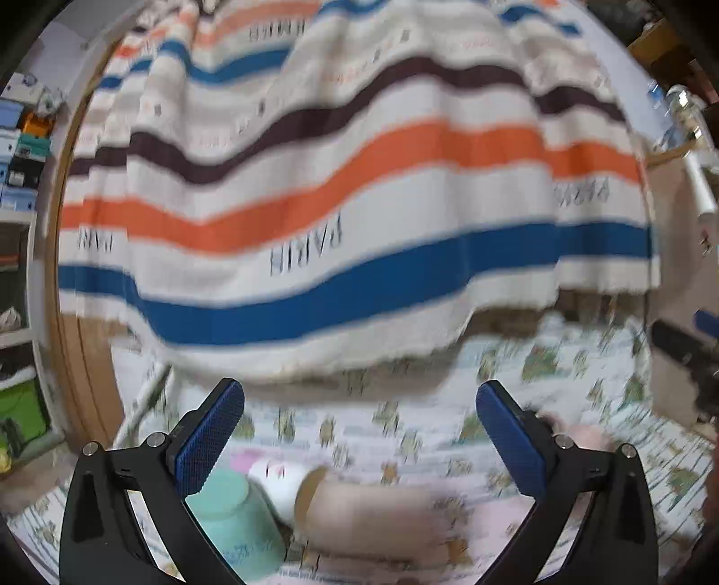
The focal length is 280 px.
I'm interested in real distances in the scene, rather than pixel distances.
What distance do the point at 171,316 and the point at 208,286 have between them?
6.9 centimetres

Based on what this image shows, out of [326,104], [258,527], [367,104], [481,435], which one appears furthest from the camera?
[481,435]

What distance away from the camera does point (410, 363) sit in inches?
14.77

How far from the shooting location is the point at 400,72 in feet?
0.882

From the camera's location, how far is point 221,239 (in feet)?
1.187

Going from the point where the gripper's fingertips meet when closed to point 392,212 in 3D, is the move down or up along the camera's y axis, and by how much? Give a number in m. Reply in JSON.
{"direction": "up", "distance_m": 0.125}

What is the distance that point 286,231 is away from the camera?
0.355 m

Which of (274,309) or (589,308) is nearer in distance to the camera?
(274,309)

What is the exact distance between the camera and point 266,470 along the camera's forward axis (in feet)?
0.728

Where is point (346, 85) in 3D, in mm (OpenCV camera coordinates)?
(-18, -330, 330)

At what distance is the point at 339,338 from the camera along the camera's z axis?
28.5 centimetres

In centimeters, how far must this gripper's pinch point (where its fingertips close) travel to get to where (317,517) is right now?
15.5

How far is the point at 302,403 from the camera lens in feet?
1.262

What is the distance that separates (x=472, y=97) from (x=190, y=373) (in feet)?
2.002

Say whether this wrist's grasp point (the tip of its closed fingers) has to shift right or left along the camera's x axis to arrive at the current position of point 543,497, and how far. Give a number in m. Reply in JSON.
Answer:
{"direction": "right", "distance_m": 0.048}

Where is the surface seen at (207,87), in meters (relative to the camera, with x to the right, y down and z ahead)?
(-0.312, -0.441, 0.380)

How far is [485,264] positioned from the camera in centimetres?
33.2

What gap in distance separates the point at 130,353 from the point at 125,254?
0.660 feet

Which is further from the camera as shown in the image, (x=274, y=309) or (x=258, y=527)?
(x=274, y=309)

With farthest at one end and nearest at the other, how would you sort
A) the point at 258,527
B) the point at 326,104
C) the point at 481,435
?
the point at 481,435 > the point at 326,104 > the point at 258,527

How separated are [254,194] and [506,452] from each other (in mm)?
391

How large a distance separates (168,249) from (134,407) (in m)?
0.272

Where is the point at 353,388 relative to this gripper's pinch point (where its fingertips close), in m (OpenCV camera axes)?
(-0.007, 0.091, 0.251)

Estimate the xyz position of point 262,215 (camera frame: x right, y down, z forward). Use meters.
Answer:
(-0.132, -0.117, 0.352)

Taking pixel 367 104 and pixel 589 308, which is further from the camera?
pixel 589 308

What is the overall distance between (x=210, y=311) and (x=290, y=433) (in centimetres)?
21.4

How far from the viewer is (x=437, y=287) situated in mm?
272
